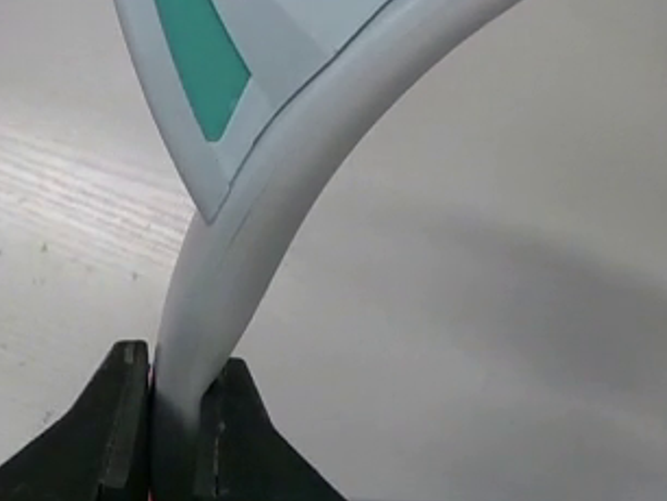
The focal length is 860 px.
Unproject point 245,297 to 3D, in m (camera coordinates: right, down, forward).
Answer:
(-0.012, 0.007, 0.119)

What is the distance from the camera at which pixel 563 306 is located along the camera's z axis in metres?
0.48

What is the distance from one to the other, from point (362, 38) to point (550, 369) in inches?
15.55

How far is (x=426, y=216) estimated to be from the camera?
0.47 meters

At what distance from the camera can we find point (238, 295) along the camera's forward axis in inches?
4.65

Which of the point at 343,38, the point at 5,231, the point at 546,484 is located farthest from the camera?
the point at 546,484

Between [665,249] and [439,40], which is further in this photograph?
[665,249]

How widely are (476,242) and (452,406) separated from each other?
8.9 centimetres

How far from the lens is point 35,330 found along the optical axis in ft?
1.45

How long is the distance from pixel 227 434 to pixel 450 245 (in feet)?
1.25

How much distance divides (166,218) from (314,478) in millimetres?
377

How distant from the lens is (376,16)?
0.11 metres

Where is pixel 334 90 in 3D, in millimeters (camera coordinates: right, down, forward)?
(0, -20, 110)

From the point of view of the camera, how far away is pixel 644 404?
0.48m

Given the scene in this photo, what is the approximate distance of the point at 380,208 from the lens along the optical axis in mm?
470

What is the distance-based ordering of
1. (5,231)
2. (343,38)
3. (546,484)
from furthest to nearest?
(546,484), (5,231), (343,38)

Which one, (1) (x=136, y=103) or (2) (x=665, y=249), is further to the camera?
(2) (x=665, y=249)

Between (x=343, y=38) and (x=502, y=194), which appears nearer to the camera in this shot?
(x=343, y=38)

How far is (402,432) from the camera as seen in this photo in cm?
46.5

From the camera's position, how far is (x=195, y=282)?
11.7cm

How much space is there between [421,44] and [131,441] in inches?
2.38

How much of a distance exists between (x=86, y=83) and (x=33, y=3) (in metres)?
0.05

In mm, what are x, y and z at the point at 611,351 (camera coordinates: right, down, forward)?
(148, 55, 482)
